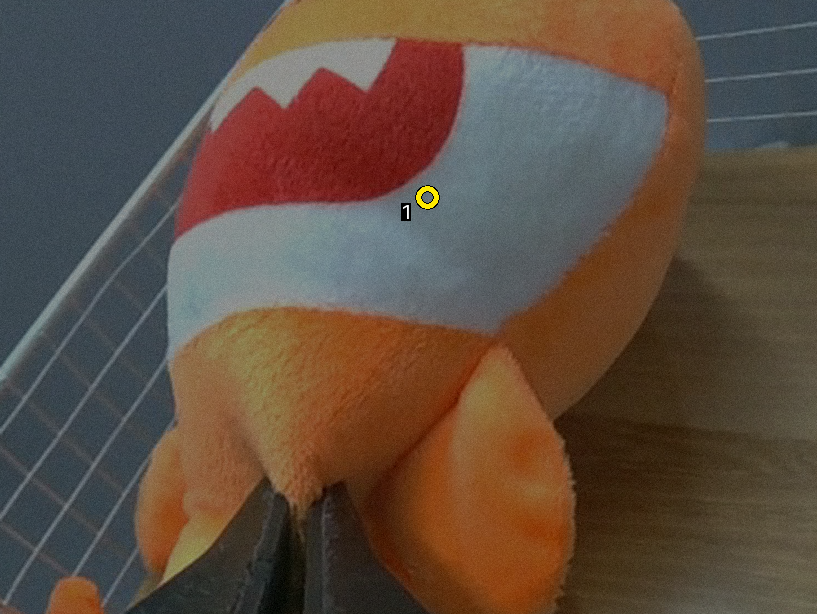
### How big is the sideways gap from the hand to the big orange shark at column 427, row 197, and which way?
0.021m right.

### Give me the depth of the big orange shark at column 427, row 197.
Roughly 0.143m.

